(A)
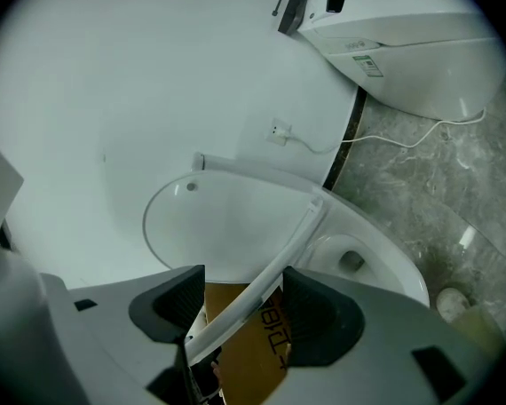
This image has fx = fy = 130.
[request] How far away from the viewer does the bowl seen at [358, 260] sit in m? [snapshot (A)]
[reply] around 0.422 m
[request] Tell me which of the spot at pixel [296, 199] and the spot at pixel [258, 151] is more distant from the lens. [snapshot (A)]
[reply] the spot at pixel [258, 151]
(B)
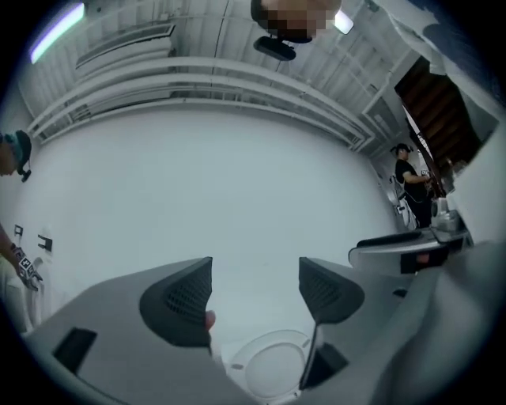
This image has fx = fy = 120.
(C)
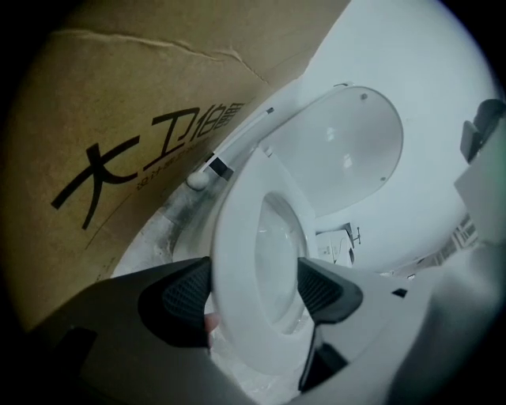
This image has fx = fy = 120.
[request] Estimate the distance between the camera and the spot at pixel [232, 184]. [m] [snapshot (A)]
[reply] around 0.254 m
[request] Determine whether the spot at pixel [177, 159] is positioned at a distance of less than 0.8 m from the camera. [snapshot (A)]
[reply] yes
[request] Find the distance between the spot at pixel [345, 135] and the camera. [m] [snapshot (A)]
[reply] around 0.576 m
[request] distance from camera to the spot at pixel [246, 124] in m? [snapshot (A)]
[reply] around 0.425 m
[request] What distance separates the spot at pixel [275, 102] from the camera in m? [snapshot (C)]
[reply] around 0.405 m
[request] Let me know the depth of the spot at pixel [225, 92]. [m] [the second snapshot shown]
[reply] around 1.024 m
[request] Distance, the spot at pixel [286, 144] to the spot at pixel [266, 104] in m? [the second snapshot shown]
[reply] around 0.617 m
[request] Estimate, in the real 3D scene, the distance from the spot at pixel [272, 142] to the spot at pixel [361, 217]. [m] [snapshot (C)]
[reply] around 0.908 m
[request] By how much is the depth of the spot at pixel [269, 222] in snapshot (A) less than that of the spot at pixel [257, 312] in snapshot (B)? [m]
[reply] 0.150 m
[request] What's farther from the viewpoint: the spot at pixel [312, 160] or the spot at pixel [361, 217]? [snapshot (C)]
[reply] the spot at pixel [361, 217]
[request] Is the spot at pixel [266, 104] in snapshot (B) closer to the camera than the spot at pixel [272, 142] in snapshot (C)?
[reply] no
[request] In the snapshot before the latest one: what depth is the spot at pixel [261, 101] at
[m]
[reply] around 1.200 m
